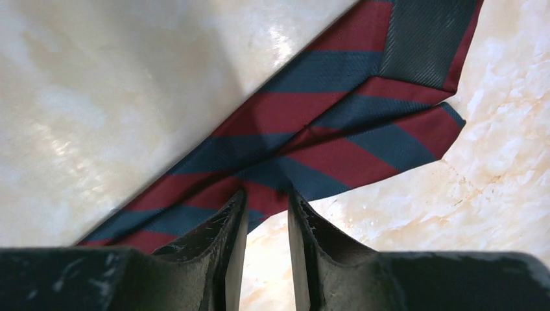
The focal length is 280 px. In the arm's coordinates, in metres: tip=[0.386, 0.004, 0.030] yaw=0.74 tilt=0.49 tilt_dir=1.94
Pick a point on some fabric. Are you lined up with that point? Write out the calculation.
Fabric: at (311, 136)
Going straight down, the gripper lands at: (266, 190)
Gap right in the image ≈ 0.025 m
Gap up in the image ≈ 0.030 m
Image right, in the arm's axes = (cos(yaw), sin(yaw)) = (cos(0.74), sin(0.74)) = (0.738, 0.674)
Image up, in the arm's axes = (-sin(yaw), cos(yaw)) = (-0.674, 0.738)
Move = gap right * image right + gap up * image up = 0.025 * (0.738, 0.674) + 0.030 * (-0.674, 0.738) = (-0.002, 0.039) m
New position = tip + move = (0.386, 0.004) + (-0.002, 0.039) = (0.384, 0.043) m
Distance to move = sqrt((-0.002)^2 + 0.039^2) = 0.039 m
Lined up (within 0.02 m)? 0.039 >= 0.02, so no
